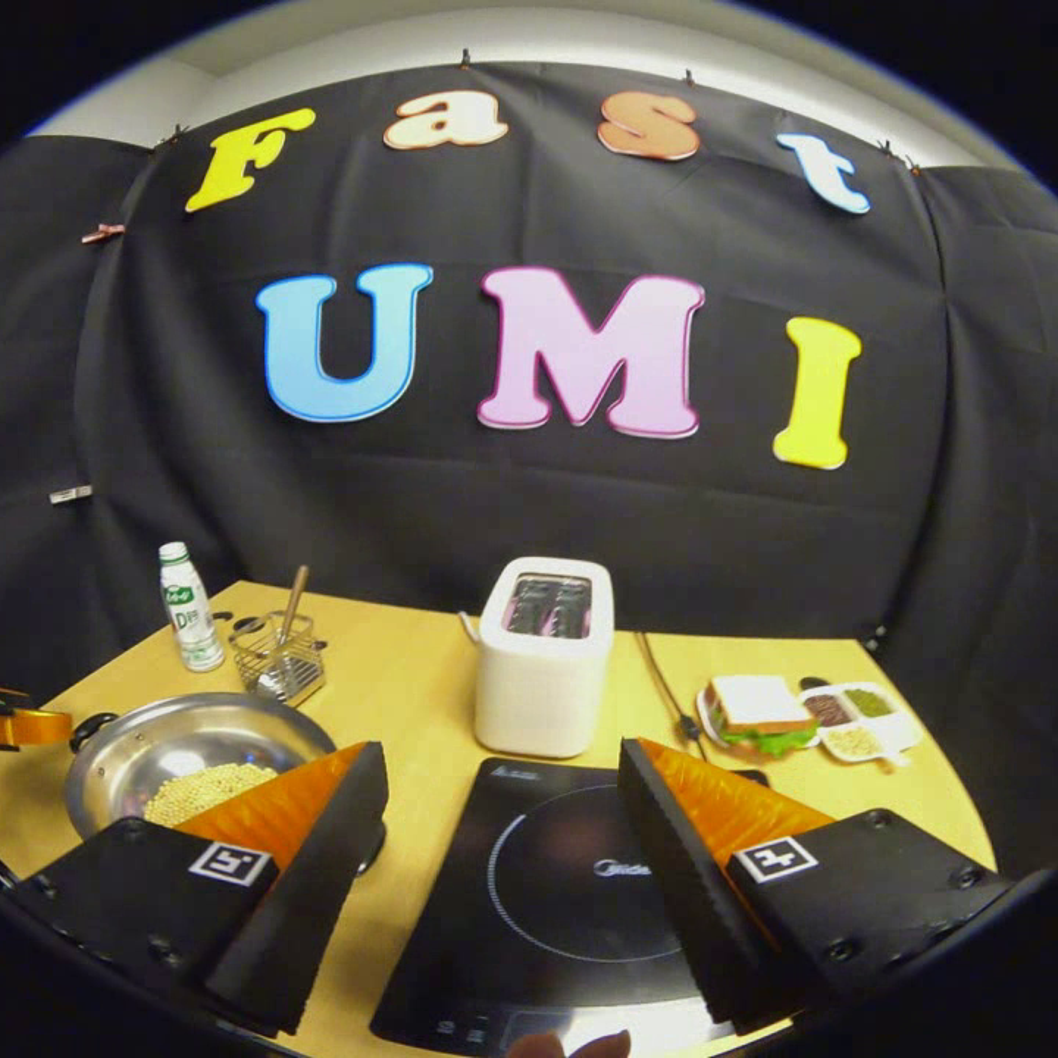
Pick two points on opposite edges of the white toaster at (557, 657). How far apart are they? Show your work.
Physical size ~ 11.3 cm
Edge pixels: (481, 651), (605, 662)
Size in pixels = sqrt((605 - 481)**2 + (662 - 651)**2) = 124 px
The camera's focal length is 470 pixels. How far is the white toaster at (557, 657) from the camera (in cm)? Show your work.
Distance from the camera = focal length * physical size / size in pixels = 470 * 11.3 / 124 = 42.8 cm
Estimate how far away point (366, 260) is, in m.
0.681
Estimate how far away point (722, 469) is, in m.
0.749
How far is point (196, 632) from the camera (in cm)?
52.7
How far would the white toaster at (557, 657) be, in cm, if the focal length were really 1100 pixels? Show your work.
Distance from the camera = focal length * physical size / size in pixels = 1100 * 11.3 / 124 = 100.2 cm
